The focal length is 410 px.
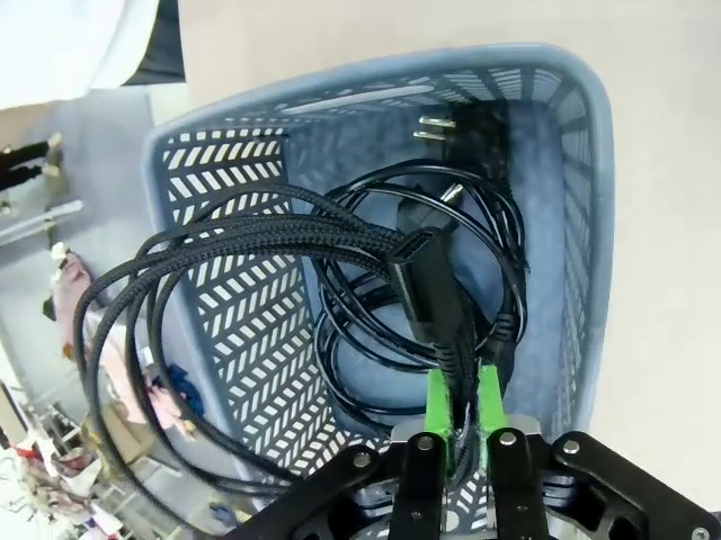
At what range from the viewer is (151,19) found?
297 mm

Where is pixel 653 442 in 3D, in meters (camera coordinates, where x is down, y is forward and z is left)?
(0.138, 0.257, -0.242)

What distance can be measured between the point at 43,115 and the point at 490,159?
10.113 feet

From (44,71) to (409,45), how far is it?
0.319m

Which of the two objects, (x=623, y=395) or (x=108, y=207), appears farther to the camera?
(x=108, y=207)

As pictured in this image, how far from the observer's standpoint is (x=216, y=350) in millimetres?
251

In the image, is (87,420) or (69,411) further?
(69,411)

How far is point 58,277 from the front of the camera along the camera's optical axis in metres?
2.254

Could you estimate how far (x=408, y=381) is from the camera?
332 millimetres

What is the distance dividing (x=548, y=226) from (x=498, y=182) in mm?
49

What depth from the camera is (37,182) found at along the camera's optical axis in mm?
2164

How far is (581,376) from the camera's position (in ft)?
0.483

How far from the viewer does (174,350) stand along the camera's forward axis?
6.787 feet

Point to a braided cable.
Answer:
(260, 241)

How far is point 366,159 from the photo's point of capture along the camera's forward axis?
0.907 ft

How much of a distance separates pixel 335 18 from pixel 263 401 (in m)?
0.285

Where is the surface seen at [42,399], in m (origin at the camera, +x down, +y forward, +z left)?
(1.107, 2.738, 2.868)

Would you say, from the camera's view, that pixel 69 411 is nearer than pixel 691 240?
No
